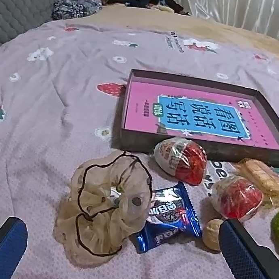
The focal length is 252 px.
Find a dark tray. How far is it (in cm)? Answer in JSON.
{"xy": [276, 122], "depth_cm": 44.2}
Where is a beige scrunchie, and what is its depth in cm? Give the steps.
Pixel: (107, 211)
Opposite edges: (84, 266), (125, 152)
Size in pixels = √((125 - 84)² + (266 - 152)²) = 121 px
Actual size ≈ 12.0 cm
Depth = focal length · actual size / size in pixels = 252 · 12.0 / 121 = 25.0 cm
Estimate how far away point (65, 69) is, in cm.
56.3
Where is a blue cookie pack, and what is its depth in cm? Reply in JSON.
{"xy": [170, 217], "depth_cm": 25.4}
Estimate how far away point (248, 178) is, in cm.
32.2
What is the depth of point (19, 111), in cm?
40.8
